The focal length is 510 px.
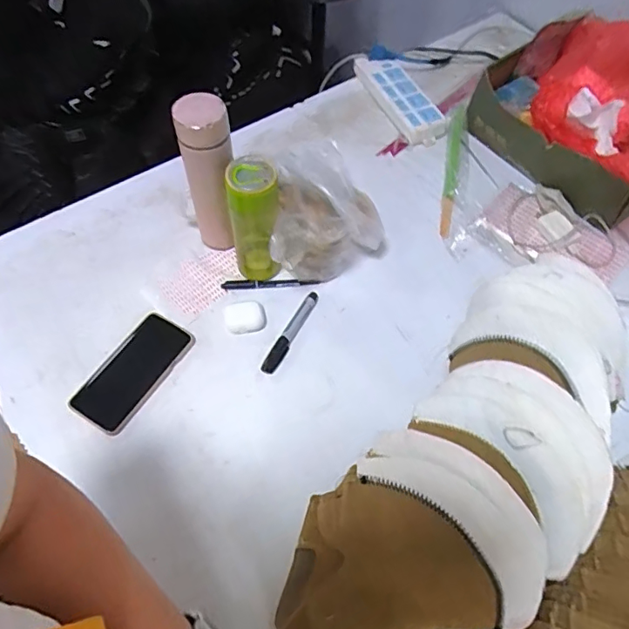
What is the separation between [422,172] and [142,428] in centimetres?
62.7

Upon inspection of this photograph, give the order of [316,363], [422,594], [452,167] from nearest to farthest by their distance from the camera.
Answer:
[422,594]
[316,363]
[452,167]

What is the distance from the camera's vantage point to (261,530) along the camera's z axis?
0.59 m

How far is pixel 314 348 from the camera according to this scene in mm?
704

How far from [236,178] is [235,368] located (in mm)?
248

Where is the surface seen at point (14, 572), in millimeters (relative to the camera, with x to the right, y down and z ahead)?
(-193, 166, 328)

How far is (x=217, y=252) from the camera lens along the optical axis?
79.6 centimetres

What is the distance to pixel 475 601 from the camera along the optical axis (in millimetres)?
414

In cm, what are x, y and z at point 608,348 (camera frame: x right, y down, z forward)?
(27.9, 3.3, 48.5)

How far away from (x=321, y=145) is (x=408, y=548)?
0.61m

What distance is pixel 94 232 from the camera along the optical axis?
0.82 metres

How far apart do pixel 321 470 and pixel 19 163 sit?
116.7 centimetres

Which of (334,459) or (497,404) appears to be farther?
(334,459)

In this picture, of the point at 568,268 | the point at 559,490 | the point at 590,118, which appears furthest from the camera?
the point at 590,118

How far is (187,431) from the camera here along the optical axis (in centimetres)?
63.7

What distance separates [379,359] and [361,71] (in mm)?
620

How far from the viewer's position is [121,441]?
0.63 metres

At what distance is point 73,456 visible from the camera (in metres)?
0.62

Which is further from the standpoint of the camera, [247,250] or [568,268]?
[247,250]

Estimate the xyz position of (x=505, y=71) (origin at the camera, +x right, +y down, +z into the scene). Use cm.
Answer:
(33.9, -43.2, 90.7)

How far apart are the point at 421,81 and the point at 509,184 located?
1.037ft

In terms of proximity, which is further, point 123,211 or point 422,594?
point 123,211

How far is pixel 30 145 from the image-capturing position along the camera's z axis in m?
1.37
